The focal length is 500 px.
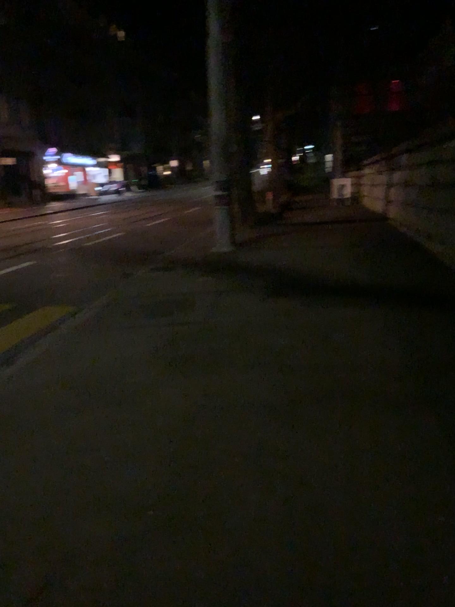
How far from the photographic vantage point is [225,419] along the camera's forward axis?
3453 mm

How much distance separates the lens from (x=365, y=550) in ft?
7.04

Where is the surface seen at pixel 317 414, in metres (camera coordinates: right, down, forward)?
(0.61, 0.80, 3.40)

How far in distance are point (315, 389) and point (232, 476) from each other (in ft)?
4.13

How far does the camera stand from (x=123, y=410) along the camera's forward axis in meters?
3.75

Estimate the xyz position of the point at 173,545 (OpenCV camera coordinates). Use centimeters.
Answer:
(-24, 111, 226)

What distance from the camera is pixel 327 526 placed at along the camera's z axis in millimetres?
2307

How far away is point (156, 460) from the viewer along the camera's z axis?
301 centimetres

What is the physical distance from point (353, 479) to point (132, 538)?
1.16 m

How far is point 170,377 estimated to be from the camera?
4.31 meters

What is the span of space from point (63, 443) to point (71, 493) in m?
0.63

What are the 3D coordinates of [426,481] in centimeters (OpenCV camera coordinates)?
(103, 95, 260)

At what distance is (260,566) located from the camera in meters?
2.09

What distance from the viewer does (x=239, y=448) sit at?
3.06 m

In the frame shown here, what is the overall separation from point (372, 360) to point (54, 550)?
9.61 feet

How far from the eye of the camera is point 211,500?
101 inches
